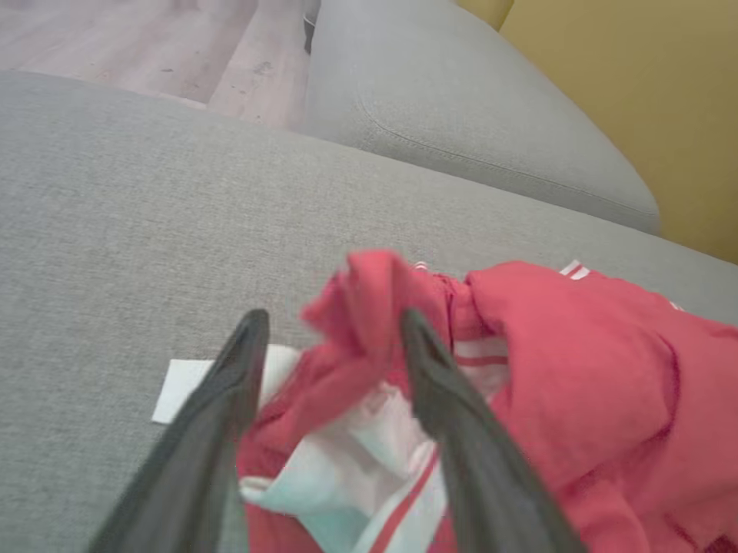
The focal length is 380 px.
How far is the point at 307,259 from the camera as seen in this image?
0.690 feet

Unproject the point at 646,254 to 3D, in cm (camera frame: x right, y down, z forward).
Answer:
(27.0, -2.1, 38.3)

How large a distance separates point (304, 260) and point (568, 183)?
0.503m

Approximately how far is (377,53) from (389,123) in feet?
0.710

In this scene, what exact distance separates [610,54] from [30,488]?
1172 mm

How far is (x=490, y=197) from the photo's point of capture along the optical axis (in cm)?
35.6

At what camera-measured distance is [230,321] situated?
16.7 cm

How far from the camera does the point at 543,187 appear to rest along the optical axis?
0.560 meters

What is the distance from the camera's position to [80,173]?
204 millimetres

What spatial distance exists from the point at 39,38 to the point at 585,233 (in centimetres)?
143.8

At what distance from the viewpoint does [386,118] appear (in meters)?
0.508

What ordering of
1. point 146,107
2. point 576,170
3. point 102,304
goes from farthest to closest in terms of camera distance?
point 576,170, point 146,107, point 102,304

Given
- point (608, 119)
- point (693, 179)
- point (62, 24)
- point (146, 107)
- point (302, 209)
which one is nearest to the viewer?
point (302, 209)

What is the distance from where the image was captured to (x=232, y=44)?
1.364m

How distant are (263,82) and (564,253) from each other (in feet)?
4.022

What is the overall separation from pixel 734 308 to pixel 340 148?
1.300 feet

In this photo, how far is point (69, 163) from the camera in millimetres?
206

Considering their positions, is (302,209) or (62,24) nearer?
(302,209)

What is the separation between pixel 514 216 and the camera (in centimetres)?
34.2

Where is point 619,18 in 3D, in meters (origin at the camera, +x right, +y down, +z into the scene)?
(0.567, -0.585, 0.891)

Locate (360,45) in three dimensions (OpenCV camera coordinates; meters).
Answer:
(-0.016, -0.405, 0.668)

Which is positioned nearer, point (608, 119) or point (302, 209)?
point (302, 209)

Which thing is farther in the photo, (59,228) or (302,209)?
(302,209)
